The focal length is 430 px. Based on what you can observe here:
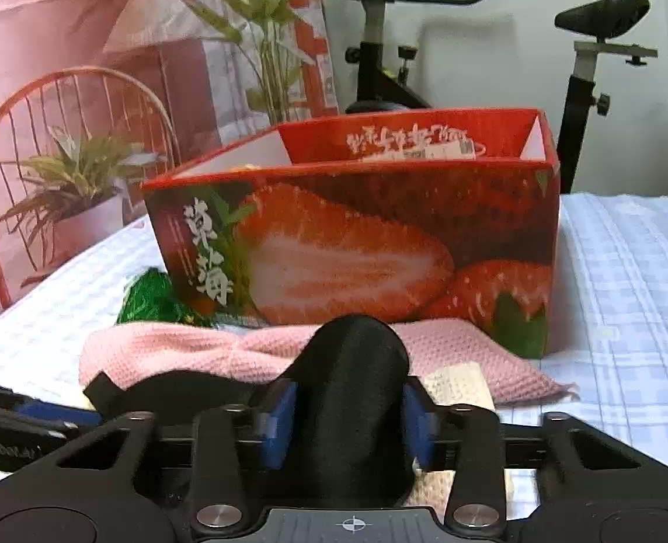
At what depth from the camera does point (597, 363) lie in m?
0.23

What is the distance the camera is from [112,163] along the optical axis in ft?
2.30

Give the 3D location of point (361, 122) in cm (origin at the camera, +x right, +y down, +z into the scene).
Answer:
(2.9, -16.4, 46.0)

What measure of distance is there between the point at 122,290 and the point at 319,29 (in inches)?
34.92

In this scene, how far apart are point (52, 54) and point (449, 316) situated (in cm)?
73.5

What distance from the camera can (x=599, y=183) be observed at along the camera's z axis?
3.698ft

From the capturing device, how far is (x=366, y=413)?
12.3 cm

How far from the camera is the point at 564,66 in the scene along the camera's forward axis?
1.05 metres

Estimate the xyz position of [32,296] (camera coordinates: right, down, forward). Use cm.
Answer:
(-41.9, 3.0, 50.2)

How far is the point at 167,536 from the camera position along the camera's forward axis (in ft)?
0.16

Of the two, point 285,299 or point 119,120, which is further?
point 119,120

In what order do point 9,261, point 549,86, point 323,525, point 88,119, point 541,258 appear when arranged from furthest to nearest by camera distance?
point 549,86
point 88,119
point 9,261
point 541,258
point 323,525

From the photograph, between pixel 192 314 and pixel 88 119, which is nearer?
pixel 192 314

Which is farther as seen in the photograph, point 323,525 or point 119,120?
point 119,120

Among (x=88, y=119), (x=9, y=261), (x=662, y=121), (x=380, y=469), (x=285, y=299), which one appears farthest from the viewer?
(x=662, y=121)

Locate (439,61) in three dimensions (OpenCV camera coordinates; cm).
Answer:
(33.8, -68.5, 127.8)

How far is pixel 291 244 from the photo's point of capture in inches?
11.49

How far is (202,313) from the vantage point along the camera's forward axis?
369 millimetres

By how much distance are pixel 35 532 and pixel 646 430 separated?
256 mm

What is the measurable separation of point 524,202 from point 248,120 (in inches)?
32.57

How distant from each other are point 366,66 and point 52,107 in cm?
84.6

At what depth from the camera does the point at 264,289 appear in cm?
32.3

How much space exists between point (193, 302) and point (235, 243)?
0.292ft
